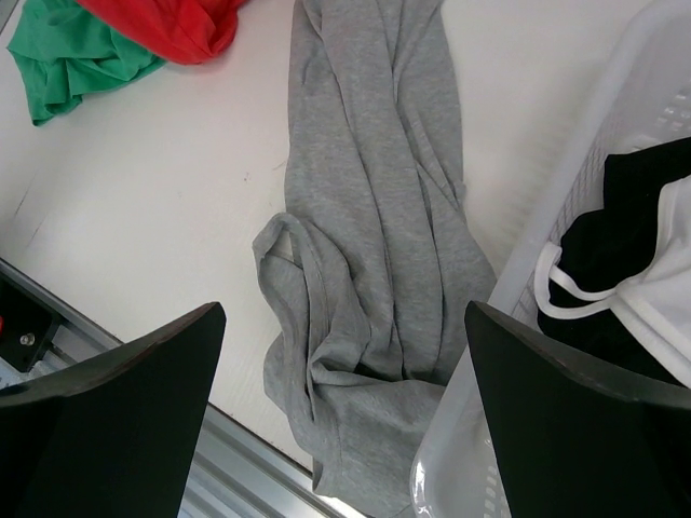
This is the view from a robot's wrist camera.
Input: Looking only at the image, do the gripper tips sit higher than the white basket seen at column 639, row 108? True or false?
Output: False.
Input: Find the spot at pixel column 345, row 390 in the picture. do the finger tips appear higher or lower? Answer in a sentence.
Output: The finger tips are higher in the picture.
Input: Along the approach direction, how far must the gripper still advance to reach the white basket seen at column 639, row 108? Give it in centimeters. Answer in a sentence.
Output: To be level with the white basket seen at column 639, row 108, the gripper must still advance 19.7 cm.
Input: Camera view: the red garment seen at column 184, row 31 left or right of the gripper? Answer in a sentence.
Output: Aligning the TCP with the red garment seen at column 184, row 31 requires a shift to the left.
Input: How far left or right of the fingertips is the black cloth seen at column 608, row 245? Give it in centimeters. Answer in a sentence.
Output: The side offset from the fingertips to the black cloth seen at column 608, row 245 works out to 17.5 cm to the right.
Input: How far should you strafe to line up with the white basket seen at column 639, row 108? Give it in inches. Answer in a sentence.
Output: The off-center distance of the white basket seen at column 639, row 108 from the gripper centerline is 8.4 in to the right.
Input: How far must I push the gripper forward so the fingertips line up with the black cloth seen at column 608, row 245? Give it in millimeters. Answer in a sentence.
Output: The gripper's remaining advance to be level with the black cloth seen at column 608, row 245 is 105 mm.
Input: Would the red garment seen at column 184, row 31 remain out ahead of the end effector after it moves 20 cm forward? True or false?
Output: true
